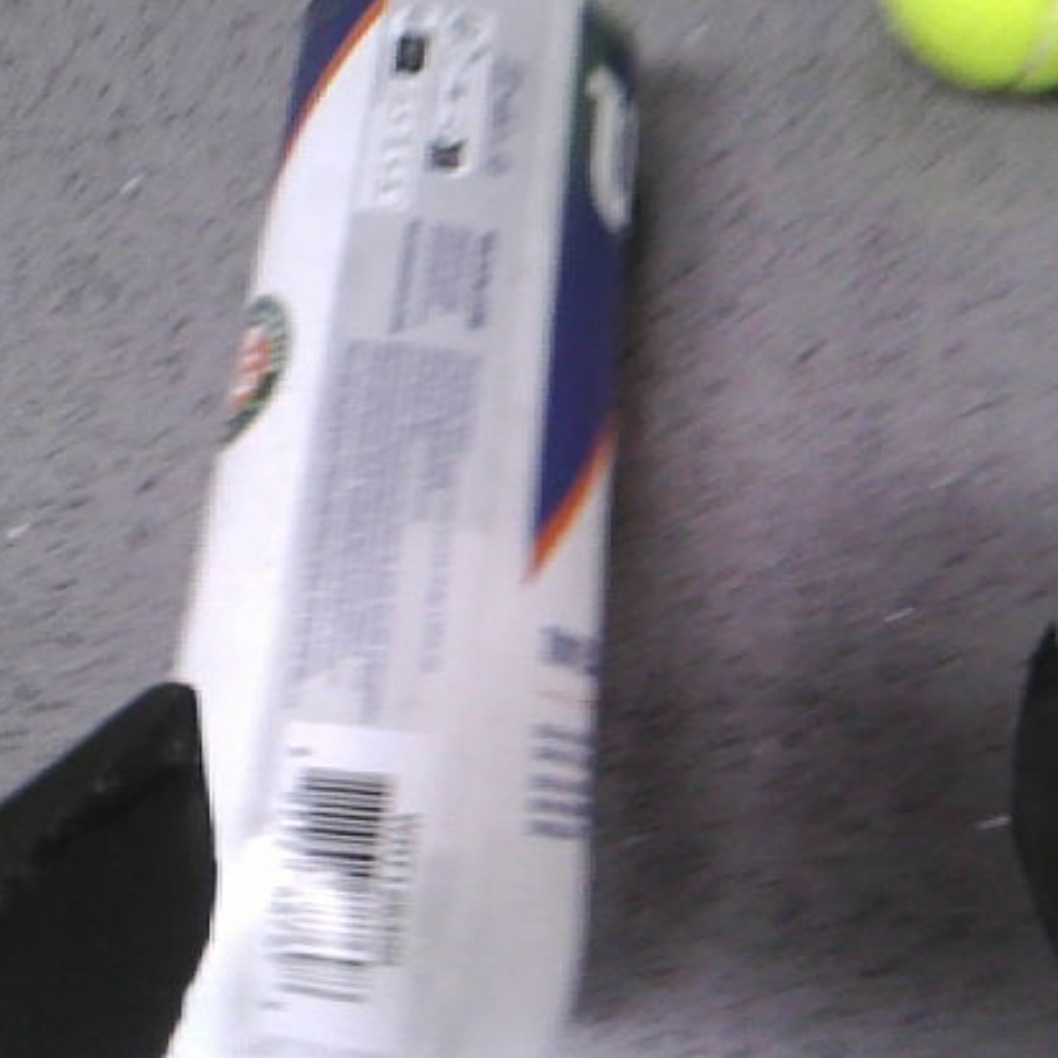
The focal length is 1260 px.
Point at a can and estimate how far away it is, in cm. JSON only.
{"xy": [389, 655], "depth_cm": 20.2}
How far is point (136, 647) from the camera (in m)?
0.279
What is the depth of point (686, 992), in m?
0.244
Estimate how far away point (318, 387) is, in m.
0.219
